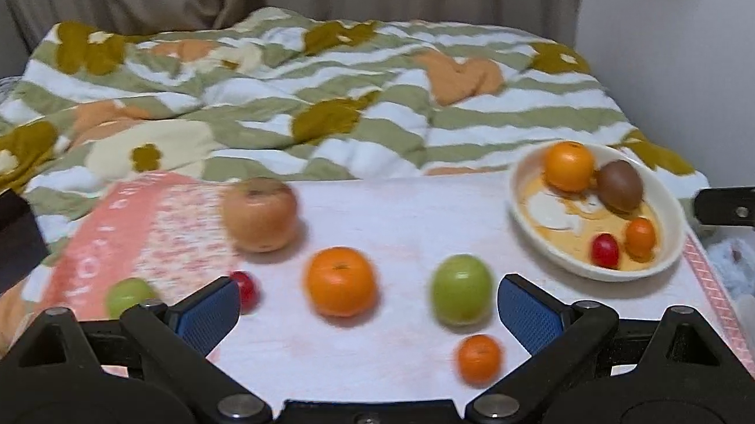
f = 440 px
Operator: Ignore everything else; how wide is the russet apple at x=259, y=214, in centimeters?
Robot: 7 centimeters.
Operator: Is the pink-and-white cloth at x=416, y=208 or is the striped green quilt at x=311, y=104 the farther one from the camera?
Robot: The striped green quilt.
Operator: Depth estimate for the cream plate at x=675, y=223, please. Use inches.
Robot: 14 inches.
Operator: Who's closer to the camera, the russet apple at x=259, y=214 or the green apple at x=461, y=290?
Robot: The green apple.
